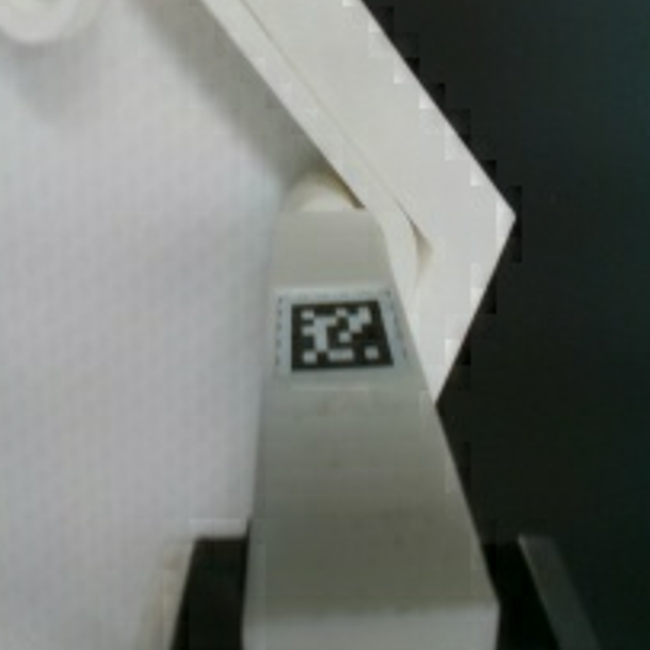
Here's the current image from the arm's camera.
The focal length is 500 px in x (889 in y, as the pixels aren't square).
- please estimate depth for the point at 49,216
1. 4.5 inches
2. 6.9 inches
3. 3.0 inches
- 2
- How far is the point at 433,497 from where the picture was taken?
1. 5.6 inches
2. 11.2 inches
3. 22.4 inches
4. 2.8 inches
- 4
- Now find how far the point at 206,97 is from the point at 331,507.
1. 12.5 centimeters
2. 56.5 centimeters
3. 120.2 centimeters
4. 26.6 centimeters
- 1
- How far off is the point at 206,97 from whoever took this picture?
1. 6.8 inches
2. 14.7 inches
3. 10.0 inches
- 1
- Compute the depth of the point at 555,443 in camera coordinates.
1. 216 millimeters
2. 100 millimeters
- 1
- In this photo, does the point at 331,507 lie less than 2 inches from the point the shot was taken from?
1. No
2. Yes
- 1
